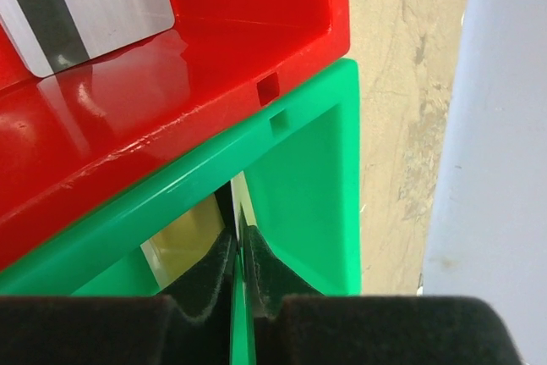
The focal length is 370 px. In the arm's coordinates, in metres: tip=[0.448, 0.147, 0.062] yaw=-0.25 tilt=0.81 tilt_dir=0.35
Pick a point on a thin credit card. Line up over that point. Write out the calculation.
Thin credit card: at (68, 22)
Going straight down, the gripper lands at: (177, 191)
Error right in the picture ≈ -0.041 m
Error up in the picture ≈ 0.077 m
Picture right, in the arm's axes = (cos(yaw), sin(yaw)) = (cos(-0.25), sin(-0.25)) = (0.969, -0.247)
Picture up, in the arm's axes = (-sin(yaw), cos(yaw)) = (0.247, 0.969)
Move = error right × picture right + error up × picture up = -0.041 × (0.969, -0.247) + 0.077 × (0.247, 0.969) = (-0.021, 0.085) m
New position = tip + move = (0.448, 0.147) + (-0.021, 0.085) = (0.427, 0.232) m
Distance to move = √((-0.021)² + 0.085²) = 0.088 m
Lined up before the move (within 0.02 m)? 0.088 ≥ 0.02, so no
